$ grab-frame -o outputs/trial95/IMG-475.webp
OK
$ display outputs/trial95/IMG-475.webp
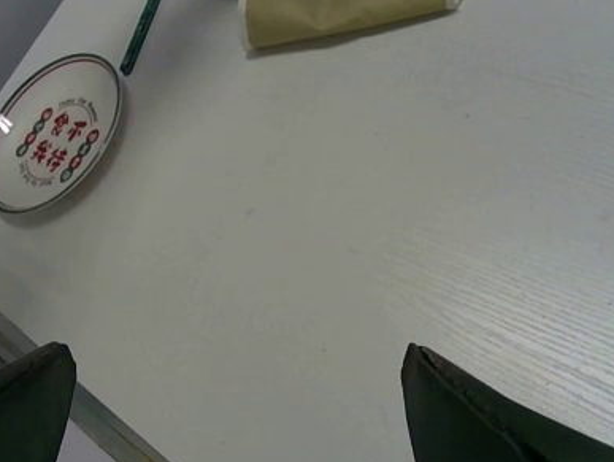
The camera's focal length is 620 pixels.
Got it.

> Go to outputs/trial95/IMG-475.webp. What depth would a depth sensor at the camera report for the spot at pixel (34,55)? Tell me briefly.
Around 0.783 m.
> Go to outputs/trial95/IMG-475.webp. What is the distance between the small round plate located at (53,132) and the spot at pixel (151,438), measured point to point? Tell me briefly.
Close to 0.389 m.
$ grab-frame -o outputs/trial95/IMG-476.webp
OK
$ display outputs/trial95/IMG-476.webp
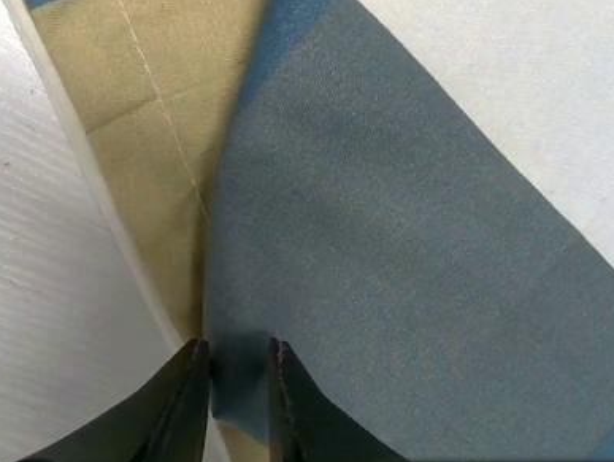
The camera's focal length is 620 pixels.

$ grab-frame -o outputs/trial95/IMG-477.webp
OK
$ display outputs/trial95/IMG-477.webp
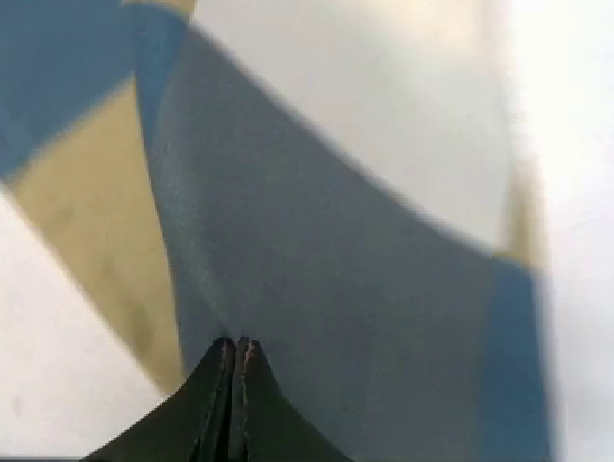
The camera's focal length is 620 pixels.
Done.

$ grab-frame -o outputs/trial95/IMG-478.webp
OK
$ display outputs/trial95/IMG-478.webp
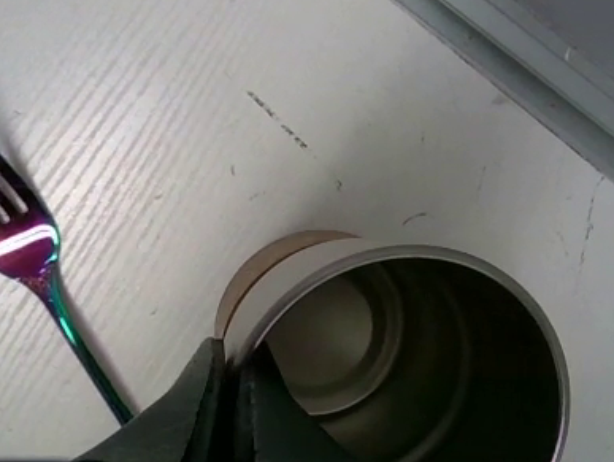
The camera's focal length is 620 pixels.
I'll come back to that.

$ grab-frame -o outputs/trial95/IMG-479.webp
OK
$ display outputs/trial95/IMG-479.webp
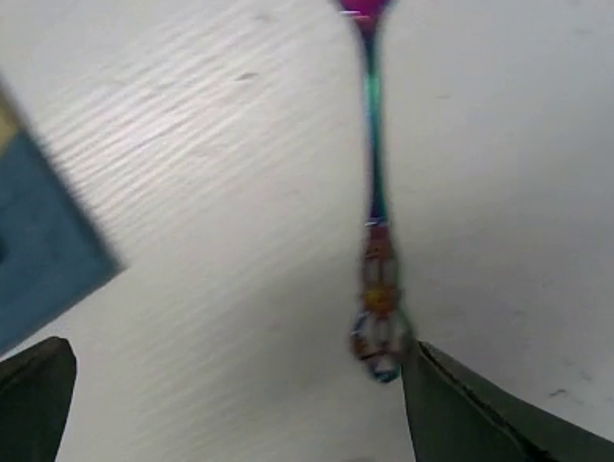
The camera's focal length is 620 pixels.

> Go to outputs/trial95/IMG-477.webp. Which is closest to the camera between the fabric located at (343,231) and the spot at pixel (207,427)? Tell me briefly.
That would be the spot at pixel (207,427).
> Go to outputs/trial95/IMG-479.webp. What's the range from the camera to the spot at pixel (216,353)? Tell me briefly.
Maybe 0.249 m.
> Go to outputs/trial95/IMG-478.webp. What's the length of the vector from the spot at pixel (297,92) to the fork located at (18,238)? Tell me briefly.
Just about 0.105 m.
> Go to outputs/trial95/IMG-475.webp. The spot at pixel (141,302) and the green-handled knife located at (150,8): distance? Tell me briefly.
0.359 m or so.
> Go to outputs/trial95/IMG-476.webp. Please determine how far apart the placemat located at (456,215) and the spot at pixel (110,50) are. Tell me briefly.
That's roughly 0.099 m.
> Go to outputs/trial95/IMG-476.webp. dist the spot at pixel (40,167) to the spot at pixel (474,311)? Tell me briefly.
roughly 0.124 m
